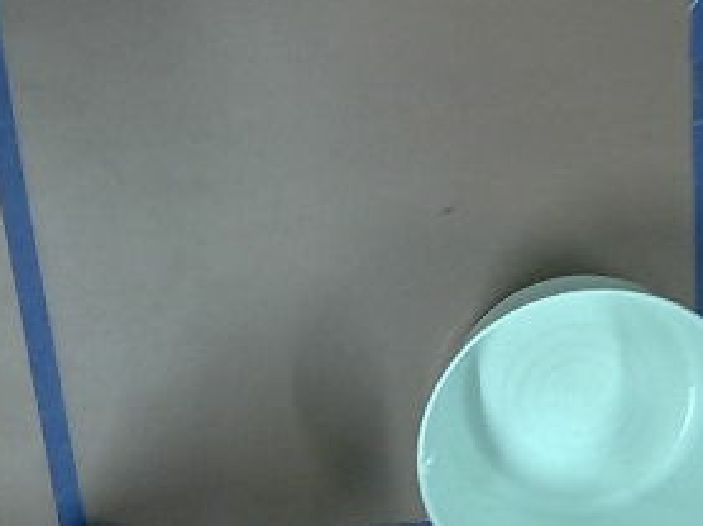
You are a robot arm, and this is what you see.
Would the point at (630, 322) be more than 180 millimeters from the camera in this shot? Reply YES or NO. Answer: YES.
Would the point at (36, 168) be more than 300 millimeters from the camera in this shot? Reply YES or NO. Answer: YES.
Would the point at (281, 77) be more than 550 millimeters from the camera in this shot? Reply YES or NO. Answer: NO.
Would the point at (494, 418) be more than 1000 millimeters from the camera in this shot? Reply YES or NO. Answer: NO.
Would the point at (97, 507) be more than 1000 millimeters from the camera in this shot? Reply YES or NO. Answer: NO.
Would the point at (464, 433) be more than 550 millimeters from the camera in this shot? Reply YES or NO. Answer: NO.
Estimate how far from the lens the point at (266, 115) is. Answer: Approximately 410 millimeters.
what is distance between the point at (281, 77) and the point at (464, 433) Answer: Approximately 145 millimeters.
